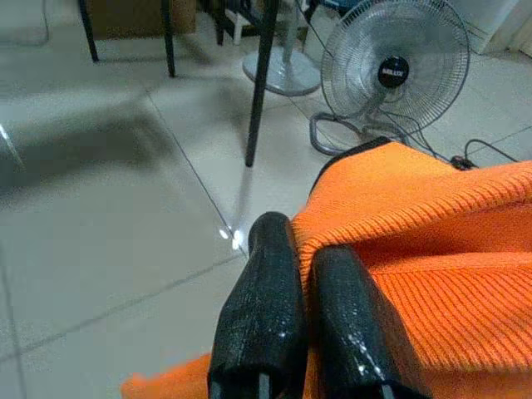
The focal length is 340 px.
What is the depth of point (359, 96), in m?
1.123
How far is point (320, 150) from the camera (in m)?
1.203
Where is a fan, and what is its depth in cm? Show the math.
Pixel: (394, 71)
Endpoints: (322, 77), (465, 77)
Size in pixels = 465 - 322 = 143 px
True size ≈ 45.2 cm
Distance = focal length · true size / size in pixels = 340 · 45.2 / 143 = 107.5 cm
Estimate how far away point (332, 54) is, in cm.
106.6
